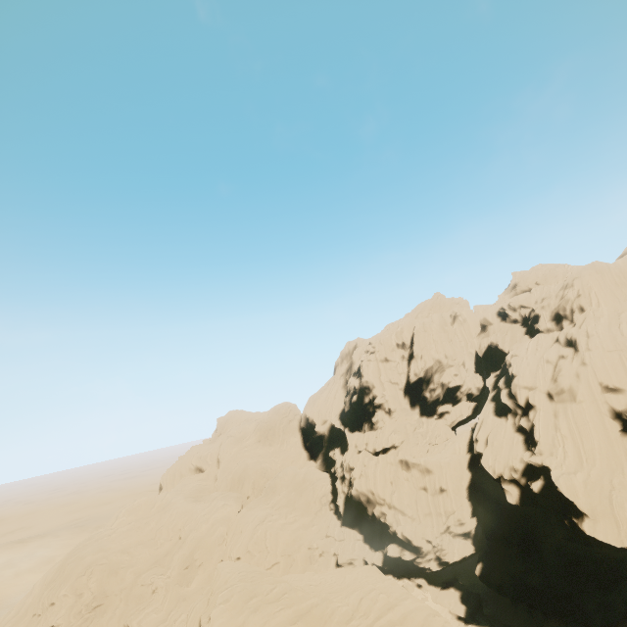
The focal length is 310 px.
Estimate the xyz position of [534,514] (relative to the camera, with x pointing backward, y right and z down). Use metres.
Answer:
(-38.06, 26.82, 24.44)

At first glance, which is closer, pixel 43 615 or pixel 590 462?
pixel 590 462

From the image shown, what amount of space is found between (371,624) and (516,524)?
22690 mm

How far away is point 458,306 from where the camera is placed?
7069cm

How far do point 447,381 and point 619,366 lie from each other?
25.0m

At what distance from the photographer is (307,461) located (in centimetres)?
7600

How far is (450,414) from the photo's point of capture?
2350 inches

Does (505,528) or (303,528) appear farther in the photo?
(303,528)

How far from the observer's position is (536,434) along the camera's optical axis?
38656 mm

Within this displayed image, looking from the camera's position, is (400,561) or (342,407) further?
(342,407)

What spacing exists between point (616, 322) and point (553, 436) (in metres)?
17.5

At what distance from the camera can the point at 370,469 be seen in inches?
2008

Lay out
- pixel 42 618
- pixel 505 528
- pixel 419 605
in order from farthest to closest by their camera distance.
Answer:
pixel 42 618
pixel 505 528
pixel 419 605

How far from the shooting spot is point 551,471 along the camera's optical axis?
108 ft

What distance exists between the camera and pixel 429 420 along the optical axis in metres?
60.3

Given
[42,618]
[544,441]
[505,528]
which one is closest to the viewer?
[544,441]

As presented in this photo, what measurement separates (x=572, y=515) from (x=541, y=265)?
60168mm

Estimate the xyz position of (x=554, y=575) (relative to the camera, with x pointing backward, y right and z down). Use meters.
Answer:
(-34.72, 26.74, 29.02)

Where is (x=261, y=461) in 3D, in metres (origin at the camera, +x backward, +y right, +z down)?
(-71.88, -12.02, 34.03)

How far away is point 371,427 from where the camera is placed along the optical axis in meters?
57.0

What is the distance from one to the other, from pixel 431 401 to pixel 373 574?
30161mm

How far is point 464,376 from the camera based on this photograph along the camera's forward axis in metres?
58.7

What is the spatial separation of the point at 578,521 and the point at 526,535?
1050 centimetres
